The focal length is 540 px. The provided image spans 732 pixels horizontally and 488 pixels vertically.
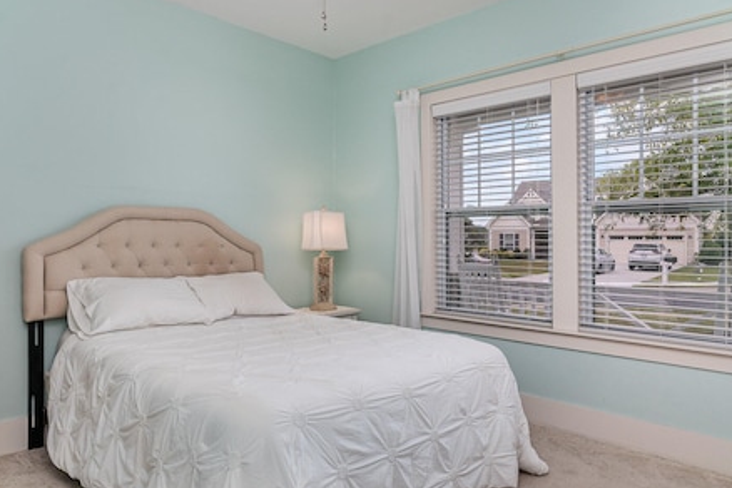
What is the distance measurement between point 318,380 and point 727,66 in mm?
2621

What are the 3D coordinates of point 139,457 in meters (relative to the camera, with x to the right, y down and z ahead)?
(-0.86, 0.81, 2.06)

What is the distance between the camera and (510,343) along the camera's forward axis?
3.63m

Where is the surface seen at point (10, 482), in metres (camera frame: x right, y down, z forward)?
(-1.72, 1.15, 2.62)

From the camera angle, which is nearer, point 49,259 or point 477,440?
point 477,440

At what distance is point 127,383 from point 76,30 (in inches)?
89.3

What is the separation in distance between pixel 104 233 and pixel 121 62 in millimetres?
1118

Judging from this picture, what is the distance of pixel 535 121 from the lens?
3.52 m

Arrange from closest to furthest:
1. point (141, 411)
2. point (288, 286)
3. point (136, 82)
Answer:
point (141, 411)
point (136, 82)
point (288, 286)

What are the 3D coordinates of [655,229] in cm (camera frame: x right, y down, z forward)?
(163, -8, 303)

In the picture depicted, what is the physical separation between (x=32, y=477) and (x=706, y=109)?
394 cm

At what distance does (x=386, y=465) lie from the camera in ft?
6.47

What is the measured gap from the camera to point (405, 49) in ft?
13.8

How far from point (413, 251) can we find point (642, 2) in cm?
215

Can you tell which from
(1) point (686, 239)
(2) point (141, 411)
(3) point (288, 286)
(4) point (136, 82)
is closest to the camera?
(2) point (141, 411)

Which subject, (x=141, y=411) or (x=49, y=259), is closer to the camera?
(x=141, y=411)

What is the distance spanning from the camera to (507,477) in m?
2.45

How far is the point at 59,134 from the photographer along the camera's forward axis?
10.4 feet

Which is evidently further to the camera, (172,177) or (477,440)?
(172,177)

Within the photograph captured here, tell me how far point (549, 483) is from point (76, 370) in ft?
7.85

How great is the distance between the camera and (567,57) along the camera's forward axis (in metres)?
3.31

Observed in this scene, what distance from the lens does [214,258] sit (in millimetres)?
3825

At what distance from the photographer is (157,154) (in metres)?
3.64
